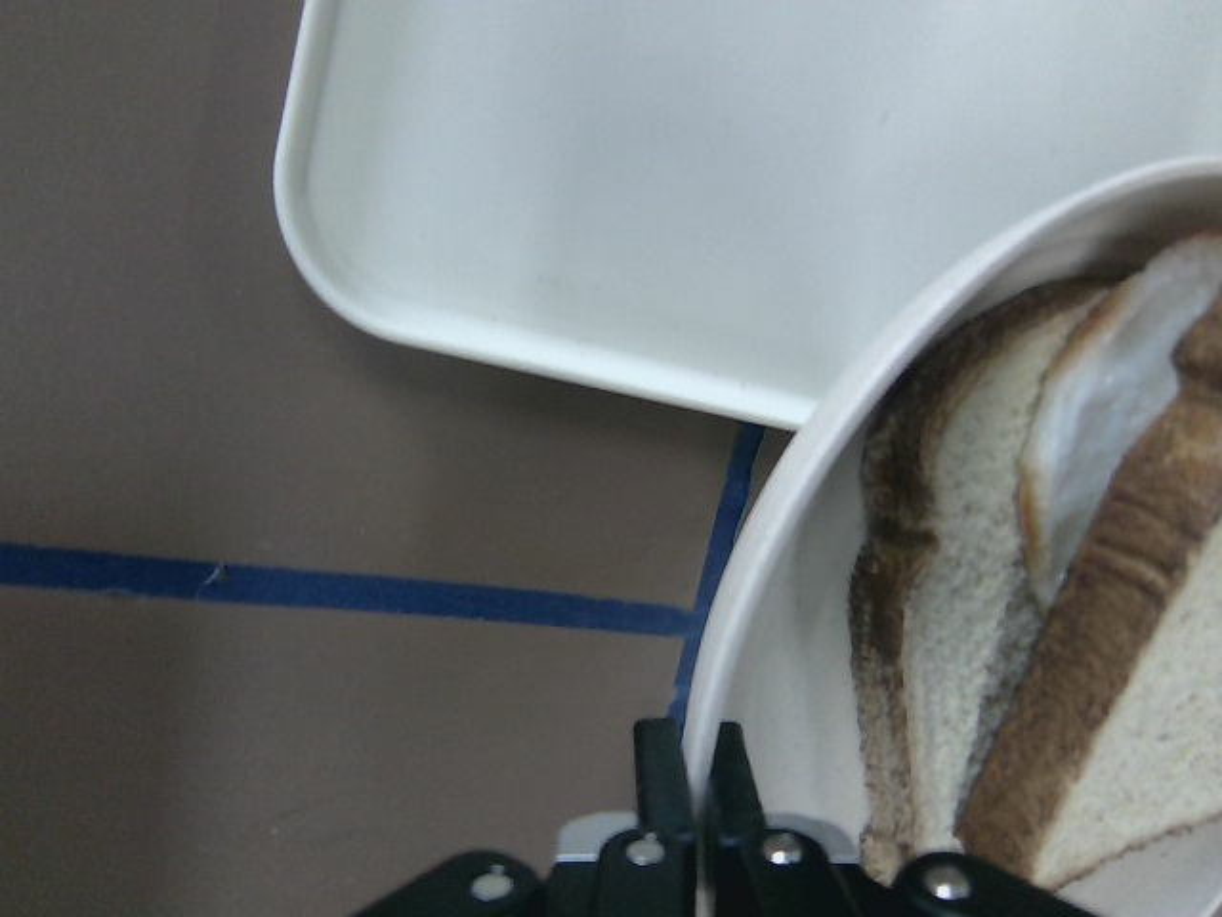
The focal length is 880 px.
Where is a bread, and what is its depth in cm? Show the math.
Pixel: (940, 564)
Opposite edges: (862, 556), (1027, 588)
Apparent size = sqrt((1027 - 862)**2 + (588 - 556)**2) = 168 px
Physical size ~ 3.0 cm
Depth = focal length * physical size / apparent size = 880 * 3.0 / 168 = 15.7 cm
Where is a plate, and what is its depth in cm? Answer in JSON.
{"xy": [774, 673], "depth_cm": 17.1}
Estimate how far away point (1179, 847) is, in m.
0.210
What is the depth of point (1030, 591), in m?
0.163
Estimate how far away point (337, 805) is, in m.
0.240
